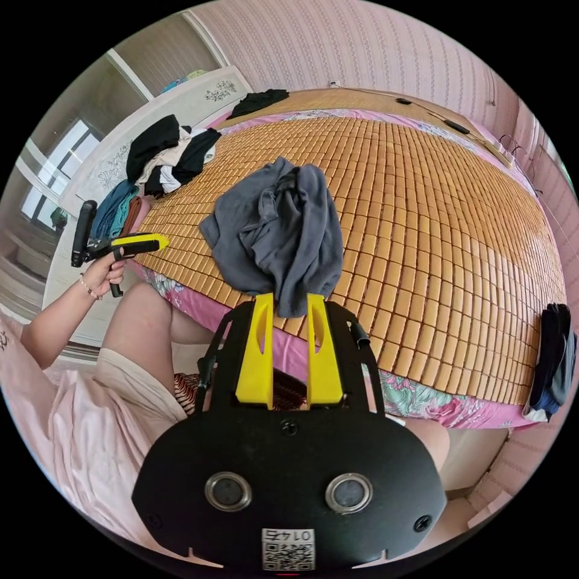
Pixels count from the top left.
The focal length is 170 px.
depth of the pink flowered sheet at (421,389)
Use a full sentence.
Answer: The pink flowered sheet at (421,389) lies at roughly 16.5 cm from the camera.
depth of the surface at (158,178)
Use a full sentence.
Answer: The surface at (158,178) lies at roughly 40.0 cm from the camera.
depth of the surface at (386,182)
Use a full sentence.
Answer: The surface at (386,182) lies at roughly 27.1 cm from the camera.
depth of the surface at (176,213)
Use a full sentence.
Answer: The surface at (176,213) lies at roughly 43.0 cm from the camera.
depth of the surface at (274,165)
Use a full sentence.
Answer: The surface at (274,165) lies at roughly 34.2 cm from the camera.
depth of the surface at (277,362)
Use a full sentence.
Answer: The surface at (277,362) lies at roughly 24.3 cm from the camera.
